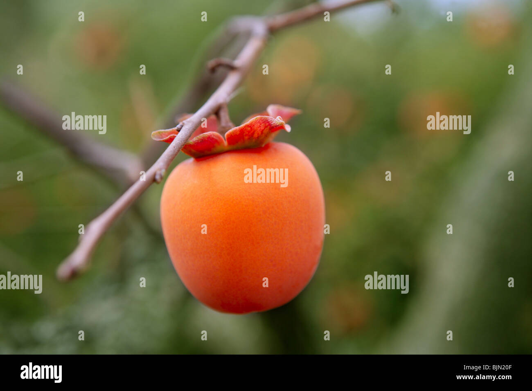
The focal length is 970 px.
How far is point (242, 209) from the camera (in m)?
0.371
